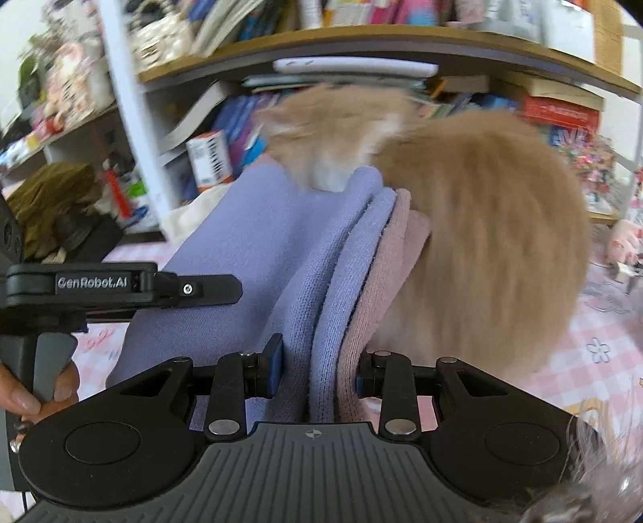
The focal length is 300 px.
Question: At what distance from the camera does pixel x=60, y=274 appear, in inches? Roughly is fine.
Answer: 4 inches

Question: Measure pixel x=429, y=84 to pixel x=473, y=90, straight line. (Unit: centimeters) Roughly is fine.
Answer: 10 centimeters

